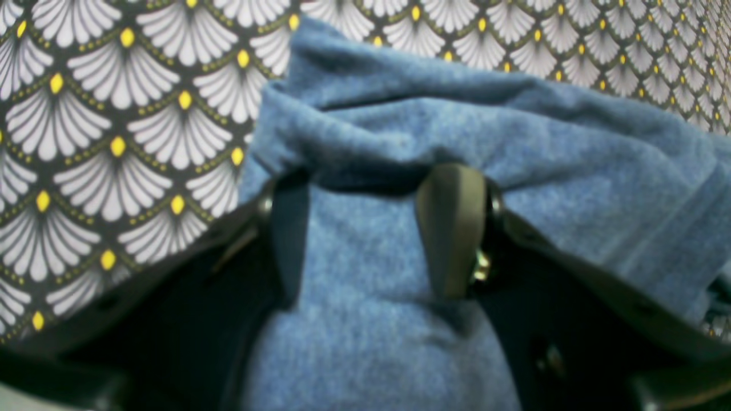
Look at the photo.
The depth of the T-shirt at (x=400, y=131) is 114 mm.
The range from the camera to the spot at (x=265, y=30) is 124 mm.
The direct distance between the spot at (x=265, y=30) and the T-shirt at (x=400, y=131) works out to 69 mm.
Comparing how far the spot at (x=474, y=150) and the spot at (x=232, y=245) are from the camera, the farther is the spot at (x=474, y=150).
The camera sees the spot at (x=215, y=179) at a depth of 116 mm.
The z-distance from the camera to the spot at (x=204, y=184) is 115 mm.
From where the picture was taken, the spot at (x=292, y=246) is about 100 mm away.
